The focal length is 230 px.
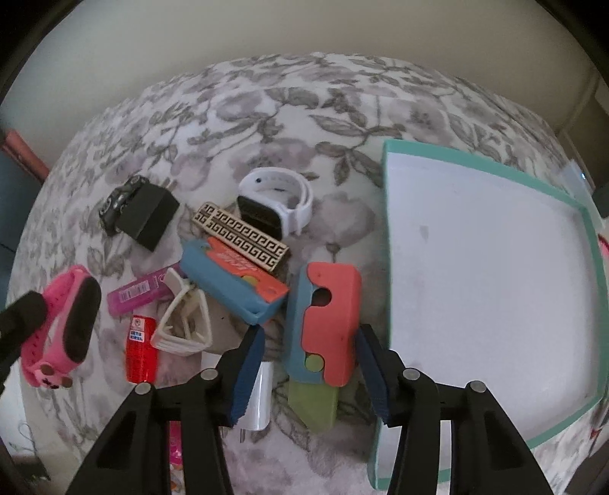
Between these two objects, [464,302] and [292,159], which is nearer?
[464,302]

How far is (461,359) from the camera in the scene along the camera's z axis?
123mm

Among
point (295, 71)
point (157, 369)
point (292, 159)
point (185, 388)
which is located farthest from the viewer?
point (295, 71)

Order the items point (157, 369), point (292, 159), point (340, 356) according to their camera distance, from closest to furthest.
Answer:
point (340, 356)
point (157, 369)
point (292, 159)

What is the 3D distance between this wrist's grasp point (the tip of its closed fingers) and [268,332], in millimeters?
31

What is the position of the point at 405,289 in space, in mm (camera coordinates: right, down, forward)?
(62, 14, 142)

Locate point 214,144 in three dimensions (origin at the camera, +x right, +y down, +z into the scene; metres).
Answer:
(-0.098, -0.128, 0.204)

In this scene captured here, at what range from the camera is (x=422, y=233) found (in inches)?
6.01

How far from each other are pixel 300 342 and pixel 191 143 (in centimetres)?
23.7

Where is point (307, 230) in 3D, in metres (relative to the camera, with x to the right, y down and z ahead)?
(-0.001, -0.026, 0.164)

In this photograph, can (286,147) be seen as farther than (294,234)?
Yes

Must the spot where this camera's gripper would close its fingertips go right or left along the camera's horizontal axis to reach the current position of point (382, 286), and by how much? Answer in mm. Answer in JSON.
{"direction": "right", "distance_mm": 47}

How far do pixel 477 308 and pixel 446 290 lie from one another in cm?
3.0

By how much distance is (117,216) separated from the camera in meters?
0.18

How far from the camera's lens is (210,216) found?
0.16m

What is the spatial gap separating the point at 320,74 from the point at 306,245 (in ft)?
0.84

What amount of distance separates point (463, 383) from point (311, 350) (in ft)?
0.35

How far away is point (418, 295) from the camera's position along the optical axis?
14.0cm

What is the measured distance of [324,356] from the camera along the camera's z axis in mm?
117

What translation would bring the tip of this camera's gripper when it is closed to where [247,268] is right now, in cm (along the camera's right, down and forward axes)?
(-3.8, -3.7, 1.0)

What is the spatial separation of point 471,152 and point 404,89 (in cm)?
12.2

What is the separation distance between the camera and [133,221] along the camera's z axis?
15.1cm

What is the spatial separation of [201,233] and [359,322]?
0.443ft

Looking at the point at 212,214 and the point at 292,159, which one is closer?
the point at 212,214

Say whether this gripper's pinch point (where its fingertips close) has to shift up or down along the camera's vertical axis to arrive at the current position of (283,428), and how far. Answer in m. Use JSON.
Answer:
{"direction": "down", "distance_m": 0.065}

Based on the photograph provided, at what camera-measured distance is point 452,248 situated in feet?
0.48

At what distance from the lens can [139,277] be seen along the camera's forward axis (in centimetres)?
16.5
